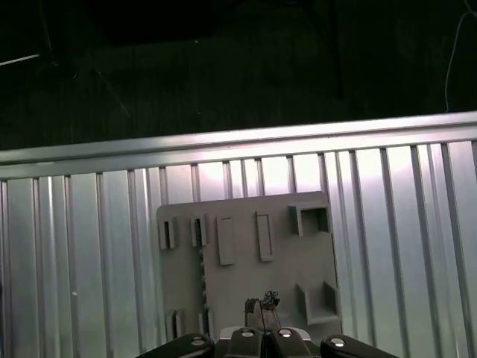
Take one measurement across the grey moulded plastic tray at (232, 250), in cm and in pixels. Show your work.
Physical size ~ 20.7 cm
Edge pixels: (162, 279), (334, 264)
Size in the image = sqrt((334 - 162)**2 + (279 - 264)**2) = 173 px
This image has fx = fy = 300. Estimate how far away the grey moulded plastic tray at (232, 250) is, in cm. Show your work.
Distance from the camera = focal length * physical size / size in the image = 300 * 20.7 / 173 = 35.9 cm
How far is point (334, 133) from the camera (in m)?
0.37
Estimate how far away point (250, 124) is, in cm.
117.6
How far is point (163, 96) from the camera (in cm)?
118.2
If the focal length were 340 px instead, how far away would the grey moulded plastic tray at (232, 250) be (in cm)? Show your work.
Distance from the camera = focal length * physical size / size in the image = 340 * 20.7 / 173 = 40.7 cm
